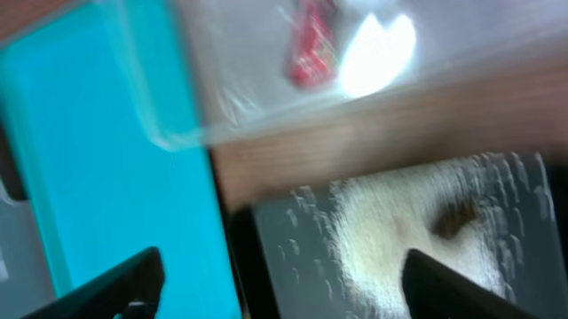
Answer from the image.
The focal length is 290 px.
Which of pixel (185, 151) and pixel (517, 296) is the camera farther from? That's pixel (185, 151).
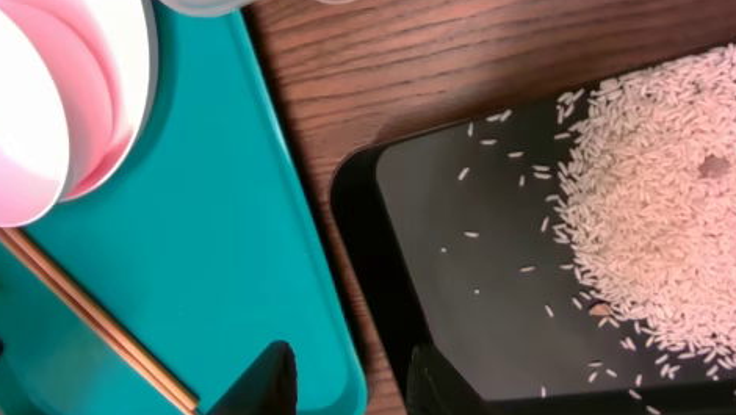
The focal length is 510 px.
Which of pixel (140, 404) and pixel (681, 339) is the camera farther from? That's pixel (140, 404).
